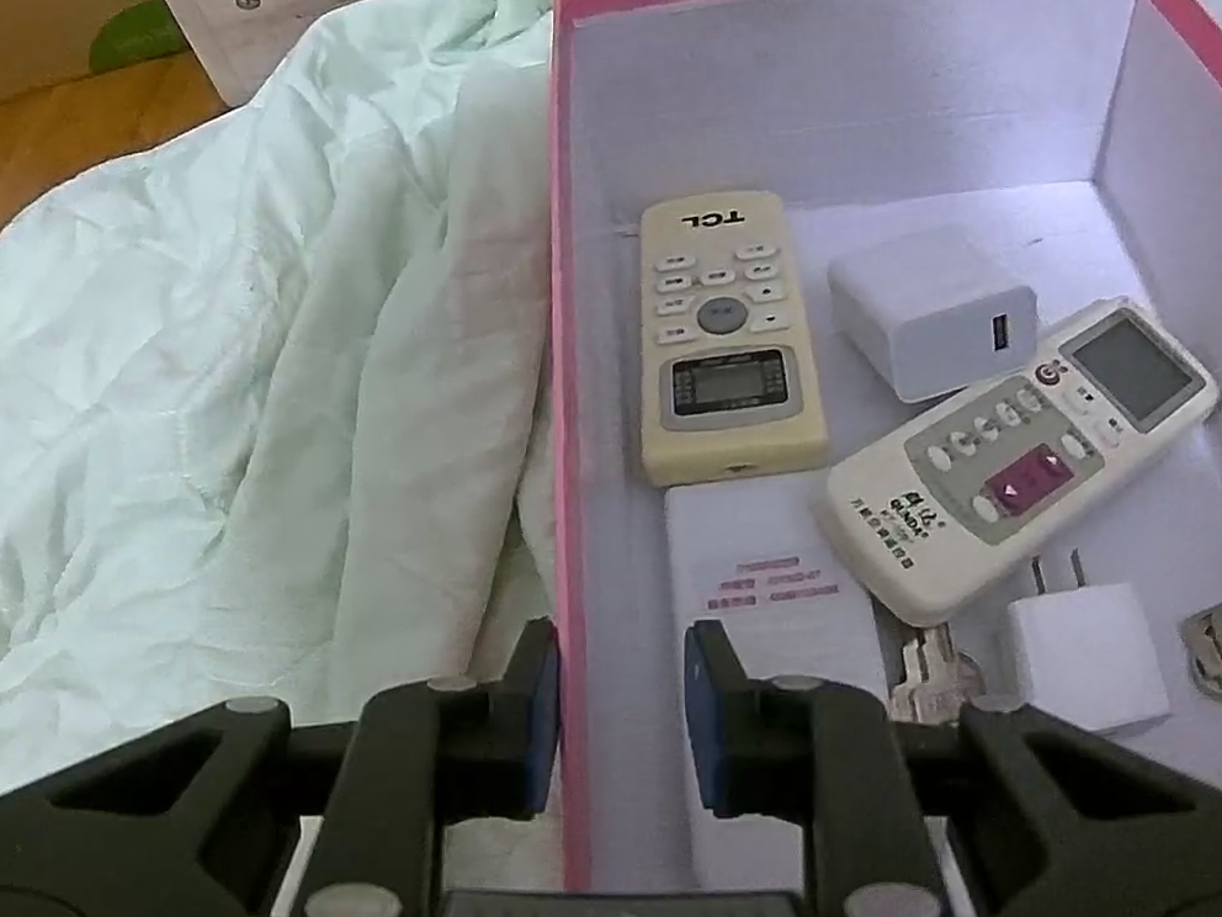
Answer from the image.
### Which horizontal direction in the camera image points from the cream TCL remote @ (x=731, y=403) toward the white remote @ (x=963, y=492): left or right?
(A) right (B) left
(A) right

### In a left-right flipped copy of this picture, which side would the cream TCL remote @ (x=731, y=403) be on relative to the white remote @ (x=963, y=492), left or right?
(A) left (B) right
(B) right

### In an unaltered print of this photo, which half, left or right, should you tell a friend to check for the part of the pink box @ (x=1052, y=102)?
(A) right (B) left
(A) right

